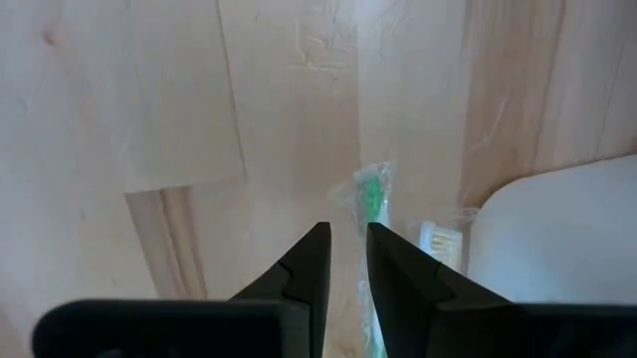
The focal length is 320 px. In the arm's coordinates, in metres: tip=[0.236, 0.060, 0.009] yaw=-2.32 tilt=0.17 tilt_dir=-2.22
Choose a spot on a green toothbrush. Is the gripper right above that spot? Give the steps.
Green toothbrush: at (371, 195)
Spot straight below the gripper: (334, 206)
Error right in the image ≈ 0.015 m
Error up in the image ≈ 0.003 m
Image right, in the arm's axes = (cos(yaw), sin(yaw)) = (cos(-2.32), sin(-2.32)) = (-0.681, -0.732)
Image up, in the arm's axes = (-sin(yaw), cos(yaw)) = (0.732, -0.681)
Move = error right · image right + error up · image up = 0.015 · (-0.681, -0.732) + 0.003 · (0.732, -0.681) = (-0.008, -0.013) m
Goal = tip + move = (0.236, 0.060) + (-0.008, -0.013) = (0.228, 0.047) m
Length of the move = √((-0.008)² + (-0.013)²) = 0.015 m
Lined up (within 0.02 m)? 0.015 < 0.02, so yes
